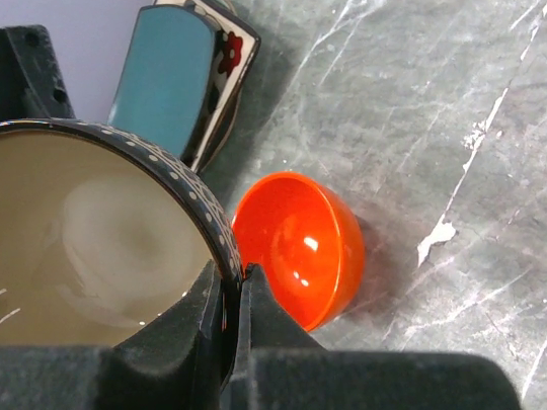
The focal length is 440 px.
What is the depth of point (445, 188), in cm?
27.1
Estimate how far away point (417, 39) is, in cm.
29.1
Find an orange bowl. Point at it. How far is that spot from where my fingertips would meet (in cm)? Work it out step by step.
Where the fingertips would meet: pixel (236, 270), depth ≈ 14.9 cm
Orange bowl: pixel (297, 232), depth ≈ 32.3 cm
Ahead = object depth − fingertip depth = 32.3 − 14.9 = 17.4 cm
Right of the fingertips ≈ 3.8 cm
Down from the fingertips ≈ -0.6 cm
Straight-line distance = √(ahead² + right² + down²) = √(17.4² + 3.8² + (-0.6)²) = 17.8 cm
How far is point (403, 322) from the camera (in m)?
0.287
